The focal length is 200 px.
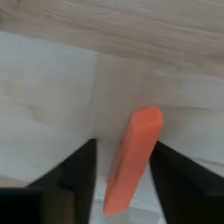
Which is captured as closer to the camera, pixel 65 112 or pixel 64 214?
pixel 64 214

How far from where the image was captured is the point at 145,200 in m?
0.123

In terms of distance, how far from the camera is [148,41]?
0.302 feet

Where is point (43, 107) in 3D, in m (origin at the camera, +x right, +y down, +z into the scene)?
(-0.037, -0.003, 0.107)

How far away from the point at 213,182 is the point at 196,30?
63 mm

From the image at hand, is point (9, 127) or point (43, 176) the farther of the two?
point (9, 127)

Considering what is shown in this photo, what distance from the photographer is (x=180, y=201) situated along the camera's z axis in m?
0.070

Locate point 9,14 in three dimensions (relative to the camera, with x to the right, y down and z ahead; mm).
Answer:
(-48, -46, 92)

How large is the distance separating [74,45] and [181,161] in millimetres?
69

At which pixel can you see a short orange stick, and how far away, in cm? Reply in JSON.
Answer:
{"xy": [132, 158], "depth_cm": 9.4}

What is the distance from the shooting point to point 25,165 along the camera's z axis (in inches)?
4.77

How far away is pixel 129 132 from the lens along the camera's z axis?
0.097 meters

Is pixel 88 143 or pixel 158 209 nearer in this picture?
pixel 88 143

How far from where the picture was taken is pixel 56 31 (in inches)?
3.67

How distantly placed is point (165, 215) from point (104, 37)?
82 mm

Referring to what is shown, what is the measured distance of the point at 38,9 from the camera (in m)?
0.090

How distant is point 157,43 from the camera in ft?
0.302

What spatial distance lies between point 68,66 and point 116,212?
0.080m
